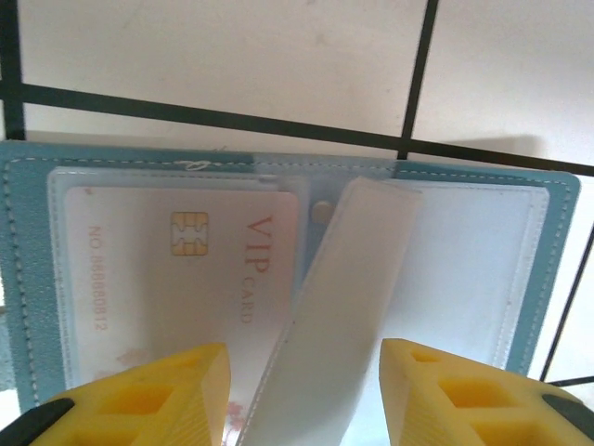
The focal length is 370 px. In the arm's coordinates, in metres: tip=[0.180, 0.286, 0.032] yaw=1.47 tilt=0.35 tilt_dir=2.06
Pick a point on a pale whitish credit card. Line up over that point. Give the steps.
Pale whitish credit card: pixel (178, 269)
Spot straight below the gripper: (304, 362)
Gap right in the image ≈ -0.028 m
Gap up in the image ≈ 0.022 m
Image right, in the arm's axes = (cos(yaw), sin(yaw)) = (cos(1.47), sin(1.47)) = (0.101, 0.995)
Image up, in the arm's axes = (-sin(yaw), cos(yaw)) = (-0.995, 0.101)
Move = gap right × image right + gap up × image up = -0.028 × (0.101, 0.995) + 0.022 × (-0.995, 0.101) = (-0.025, -0.026) m
Target = tip + move = (0.180, 0.286) + (-0.025, -0.026) = (0.155, 0.260) m
Length of the move = √((-0.025)² + (-0.026)²) = 0.036 m
Lined up already (within 0.02 m)? 0.036 ≥ 0.02, so no
